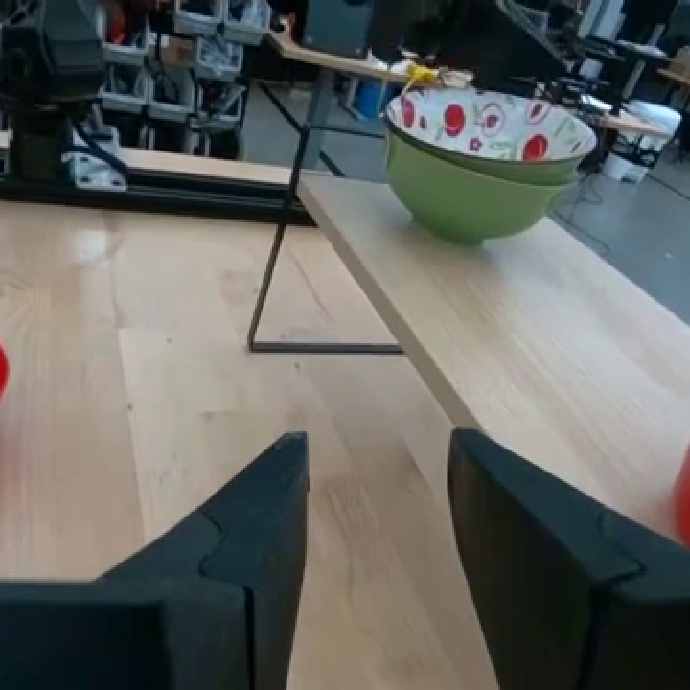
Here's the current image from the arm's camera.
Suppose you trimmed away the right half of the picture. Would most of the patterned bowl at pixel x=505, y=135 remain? no
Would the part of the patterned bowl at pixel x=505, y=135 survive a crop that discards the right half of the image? no
